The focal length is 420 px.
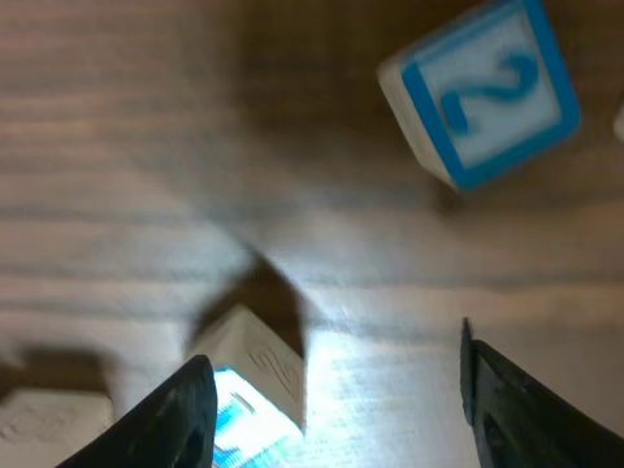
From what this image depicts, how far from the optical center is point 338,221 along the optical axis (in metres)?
0.124

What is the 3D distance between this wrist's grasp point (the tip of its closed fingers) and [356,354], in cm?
4.4

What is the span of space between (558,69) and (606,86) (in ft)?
0.146

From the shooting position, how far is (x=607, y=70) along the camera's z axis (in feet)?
0.362

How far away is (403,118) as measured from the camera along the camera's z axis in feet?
0.347

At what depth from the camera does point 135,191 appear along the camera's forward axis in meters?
0.121

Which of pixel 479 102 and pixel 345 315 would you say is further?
pixel 345 315

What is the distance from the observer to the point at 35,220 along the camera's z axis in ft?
0.407

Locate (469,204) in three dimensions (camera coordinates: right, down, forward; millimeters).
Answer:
(46, -9, 122)

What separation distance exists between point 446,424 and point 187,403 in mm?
103

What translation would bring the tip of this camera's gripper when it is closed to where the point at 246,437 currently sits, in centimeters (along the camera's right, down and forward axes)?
(-2.1, 2.1, 2.1)

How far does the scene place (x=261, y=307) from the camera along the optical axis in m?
0.132

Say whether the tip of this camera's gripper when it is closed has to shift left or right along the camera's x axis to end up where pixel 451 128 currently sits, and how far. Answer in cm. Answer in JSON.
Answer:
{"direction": "right", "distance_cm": 2.5}

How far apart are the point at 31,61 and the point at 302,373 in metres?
0.115

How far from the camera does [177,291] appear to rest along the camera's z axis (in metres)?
0.131

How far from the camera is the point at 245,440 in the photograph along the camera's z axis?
11.7 cm

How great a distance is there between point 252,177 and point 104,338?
0.072 m

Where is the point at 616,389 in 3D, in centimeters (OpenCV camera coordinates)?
(10.6, 5.4, 14.2)

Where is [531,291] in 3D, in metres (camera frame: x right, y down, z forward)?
(0.069, 0.018, 0.130)

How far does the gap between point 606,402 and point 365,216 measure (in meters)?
0.111

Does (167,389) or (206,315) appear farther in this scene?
(206,315)

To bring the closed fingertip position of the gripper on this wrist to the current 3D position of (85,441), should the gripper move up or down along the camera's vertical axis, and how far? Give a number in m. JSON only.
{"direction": "down", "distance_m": 0.029}

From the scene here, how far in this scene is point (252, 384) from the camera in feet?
0.364

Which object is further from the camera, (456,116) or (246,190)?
(246,190)

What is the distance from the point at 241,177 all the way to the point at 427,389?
0.093 meters
